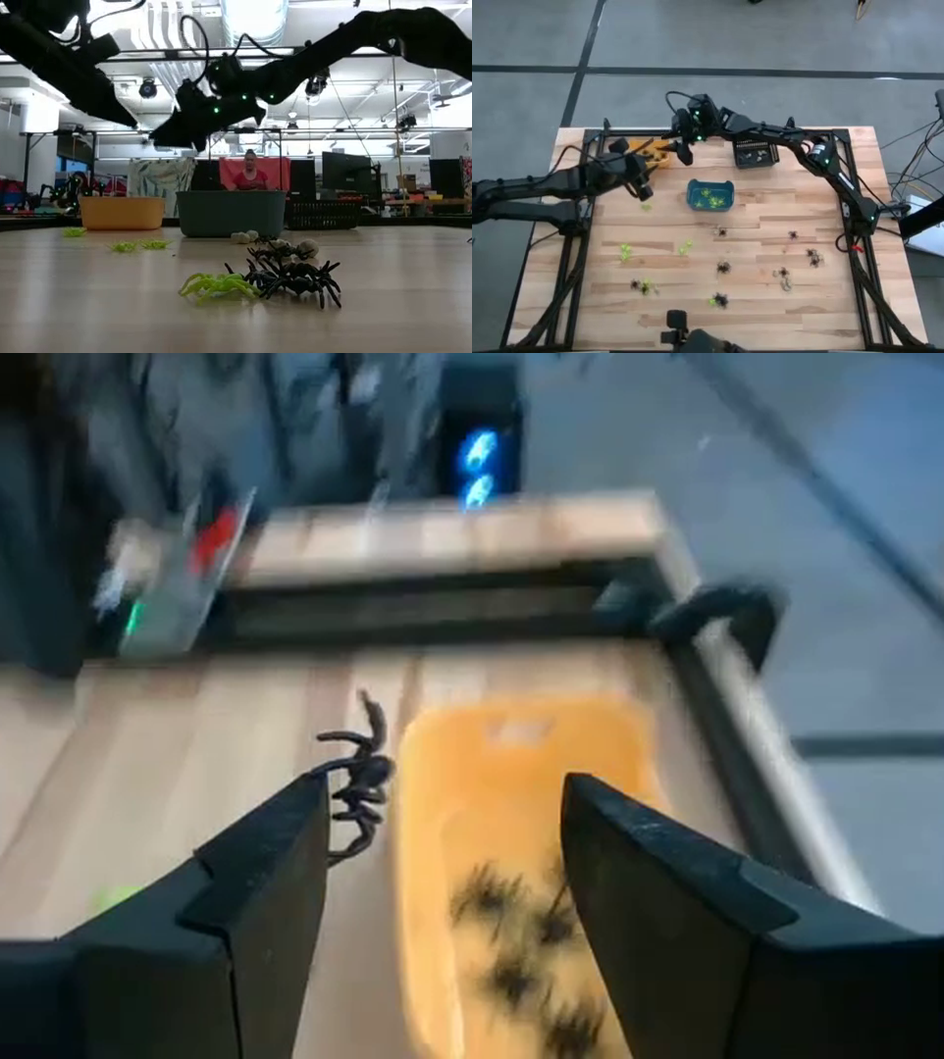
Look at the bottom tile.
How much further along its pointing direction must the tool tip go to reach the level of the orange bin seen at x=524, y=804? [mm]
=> The approach-axis offset between the TCP and the orange bin seen at x=524, y=804 is 168 millimeters.
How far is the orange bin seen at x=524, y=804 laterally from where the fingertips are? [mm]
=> With respect to the gripper tips, the lateral displacement of the orange bin seen at x=524, y=804 is 47 millimeters to the right.
